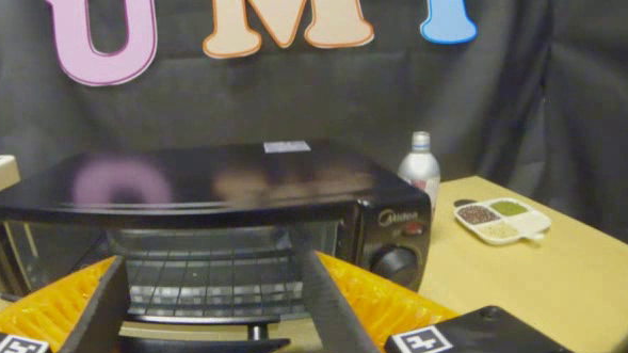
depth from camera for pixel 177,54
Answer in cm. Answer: approx. 62.2 cm
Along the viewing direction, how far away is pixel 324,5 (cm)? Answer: approx. 63.2 cm
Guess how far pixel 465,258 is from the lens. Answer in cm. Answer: approx. 48.1 cm
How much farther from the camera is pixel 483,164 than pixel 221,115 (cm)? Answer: approx. 15.9 cm
